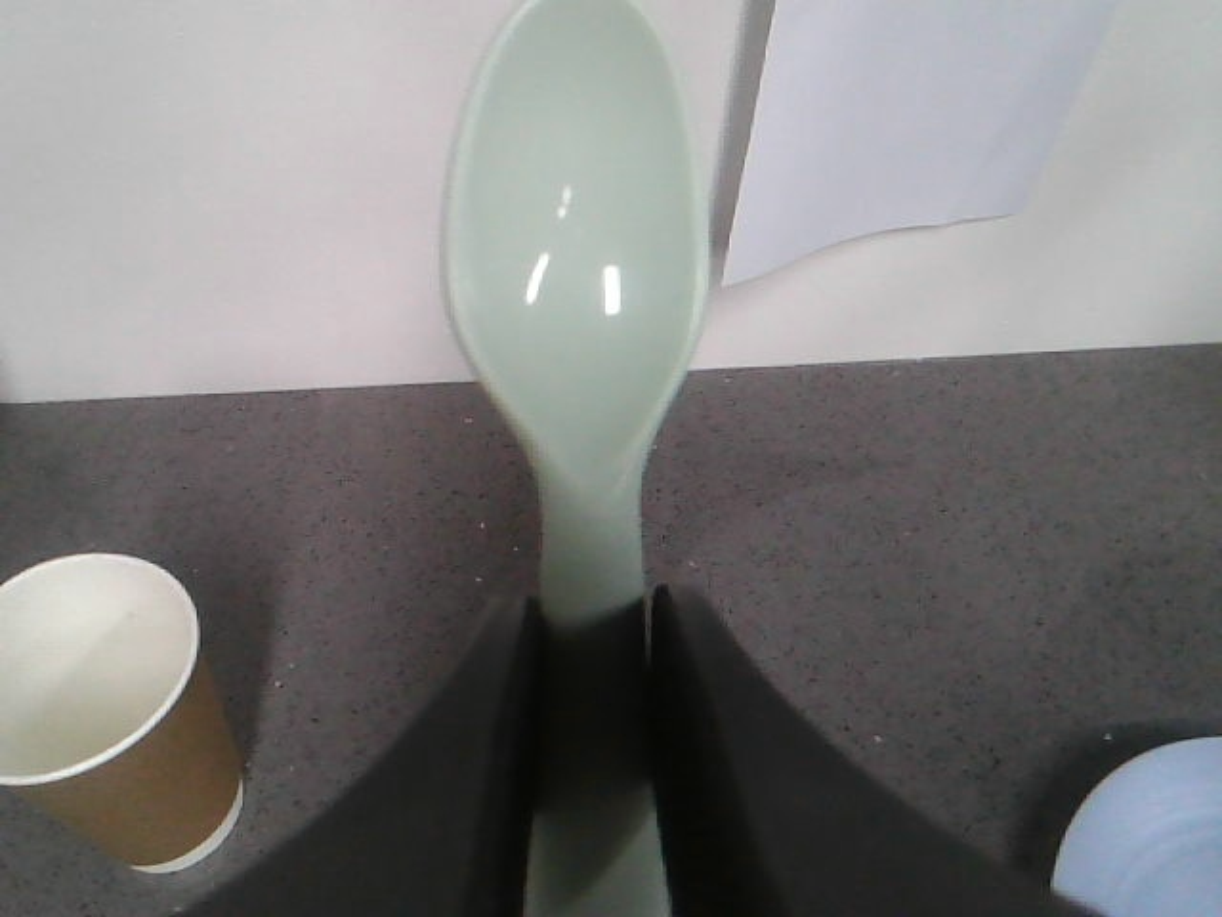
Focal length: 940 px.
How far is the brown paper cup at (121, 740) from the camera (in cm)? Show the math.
True size ≈ 12.2 cm
Edges: (121, 556), (121, 858)
Apparent size = 858 - 556 = 302 px
Distance = focal length × true size / apparent size = 940 × 12.2 / 302 = 38.0 cm
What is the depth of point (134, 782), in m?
0.327
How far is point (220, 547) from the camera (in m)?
0.521
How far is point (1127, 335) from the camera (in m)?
0.642
